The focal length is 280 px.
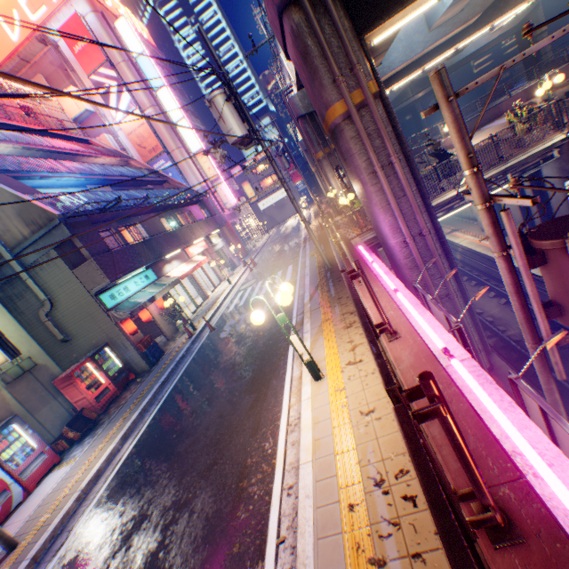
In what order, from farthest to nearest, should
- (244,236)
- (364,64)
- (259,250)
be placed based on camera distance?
(244,236) → (259,250) → (364,64)

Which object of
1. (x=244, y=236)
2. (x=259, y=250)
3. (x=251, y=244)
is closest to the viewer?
(x=259, y=250)

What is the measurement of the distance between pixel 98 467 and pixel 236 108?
12294 millimetres

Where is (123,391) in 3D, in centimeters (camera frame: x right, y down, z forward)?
(-710, 472, 1252)

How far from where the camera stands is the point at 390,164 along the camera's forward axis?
8883 millimetres

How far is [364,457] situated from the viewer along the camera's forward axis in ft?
12.9

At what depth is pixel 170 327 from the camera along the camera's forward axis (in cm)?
1684

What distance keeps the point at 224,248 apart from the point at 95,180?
1298cm

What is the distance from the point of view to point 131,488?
6.44 meters

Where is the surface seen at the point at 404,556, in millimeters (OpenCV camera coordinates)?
(1179, 2686, 2805)

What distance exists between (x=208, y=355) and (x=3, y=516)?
680 cm

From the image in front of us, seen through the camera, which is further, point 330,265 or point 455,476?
point 330,265

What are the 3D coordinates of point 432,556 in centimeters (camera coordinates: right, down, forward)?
(140, 258, 270)

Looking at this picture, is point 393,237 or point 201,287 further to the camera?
point 201,287

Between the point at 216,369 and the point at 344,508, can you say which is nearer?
the point at 344,508

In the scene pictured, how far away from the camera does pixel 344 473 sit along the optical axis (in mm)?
3865

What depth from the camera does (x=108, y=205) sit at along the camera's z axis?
13.7 meters

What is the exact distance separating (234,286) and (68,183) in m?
11.7

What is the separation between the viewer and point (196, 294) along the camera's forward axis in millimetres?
26141

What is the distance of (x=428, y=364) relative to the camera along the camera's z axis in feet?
11.2

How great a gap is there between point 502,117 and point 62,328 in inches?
1309

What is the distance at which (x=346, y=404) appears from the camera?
16.2 ft

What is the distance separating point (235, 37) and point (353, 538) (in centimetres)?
9361
